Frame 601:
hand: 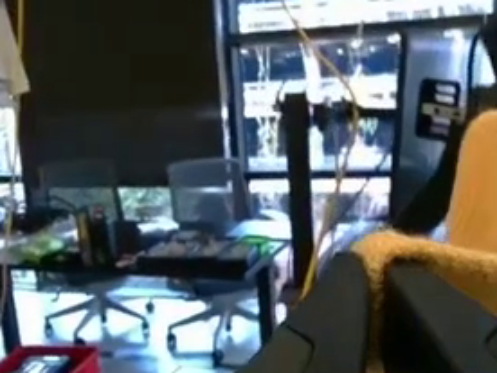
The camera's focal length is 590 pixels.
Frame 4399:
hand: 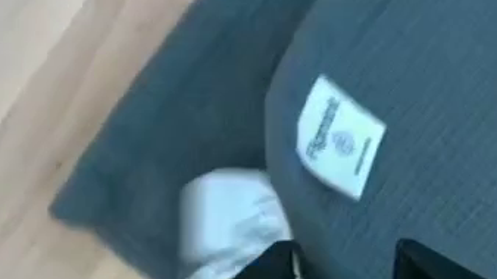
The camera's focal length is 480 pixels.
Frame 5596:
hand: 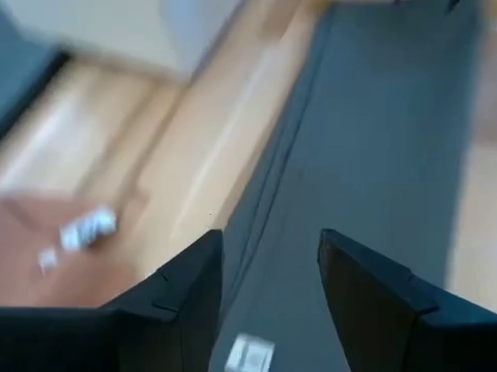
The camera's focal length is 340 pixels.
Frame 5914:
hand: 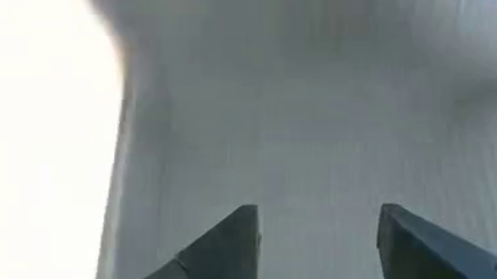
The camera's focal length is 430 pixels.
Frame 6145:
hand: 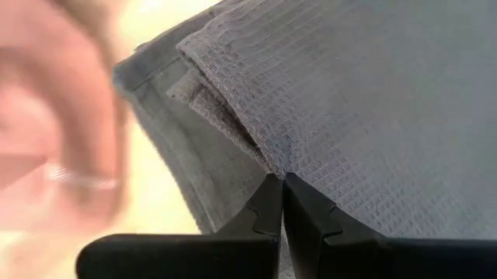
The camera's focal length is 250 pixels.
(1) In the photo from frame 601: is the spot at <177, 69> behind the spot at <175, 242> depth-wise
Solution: yes
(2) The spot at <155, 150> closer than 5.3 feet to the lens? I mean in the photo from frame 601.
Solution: no
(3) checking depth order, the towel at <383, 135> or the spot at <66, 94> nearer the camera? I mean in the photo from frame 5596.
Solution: towel at <383, 135>
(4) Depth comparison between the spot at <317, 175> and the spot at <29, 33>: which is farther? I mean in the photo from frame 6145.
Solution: spot at <29, 33>
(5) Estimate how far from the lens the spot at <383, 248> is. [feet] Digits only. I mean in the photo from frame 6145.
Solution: 0.1
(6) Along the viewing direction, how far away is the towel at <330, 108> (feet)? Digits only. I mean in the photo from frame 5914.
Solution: 0.6
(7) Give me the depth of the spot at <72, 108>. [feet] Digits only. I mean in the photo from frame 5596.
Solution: 1.4
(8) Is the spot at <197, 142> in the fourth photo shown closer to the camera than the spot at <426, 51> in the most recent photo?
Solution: no
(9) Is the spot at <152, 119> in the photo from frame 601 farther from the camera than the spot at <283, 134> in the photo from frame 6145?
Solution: yes
